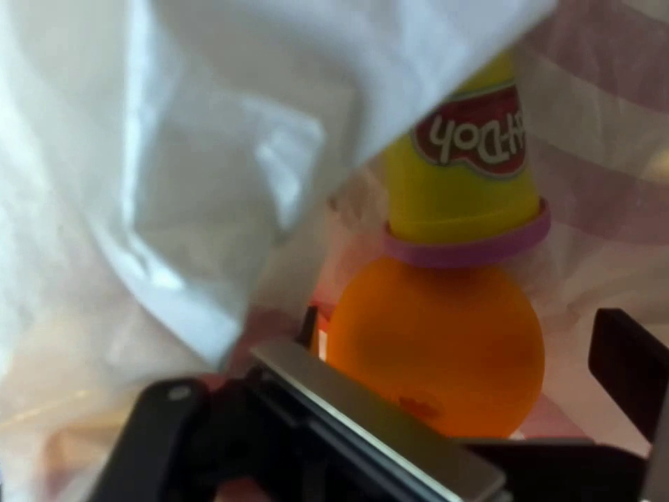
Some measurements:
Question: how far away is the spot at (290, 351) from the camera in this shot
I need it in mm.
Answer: 120 mm.

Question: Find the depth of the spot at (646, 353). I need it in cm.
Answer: 13 cm.

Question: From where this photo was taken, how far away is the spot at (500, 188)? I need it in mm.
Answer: 139 mm.

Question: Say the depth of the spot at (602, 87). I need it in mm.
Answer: 151 mm.

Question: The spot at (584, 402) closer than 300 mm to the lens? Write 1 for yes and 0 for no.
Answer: 1

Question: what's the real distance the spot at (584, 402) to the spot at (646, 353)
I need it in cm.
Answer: 10 cm.

